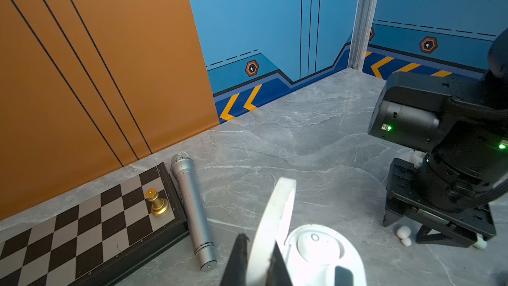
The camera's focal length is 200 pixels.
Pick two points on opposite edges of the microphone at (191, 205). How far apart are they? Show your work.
True span ≈ 22.4 cm
Endpoints: (178, 152), (208, 270)
Span in the image = √((208 − 178)² + (270 − 152)²) = 122 px
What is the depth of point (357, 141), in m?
0.483
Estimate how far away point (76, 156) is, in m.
0.462
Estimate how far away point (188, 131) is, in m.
0.584
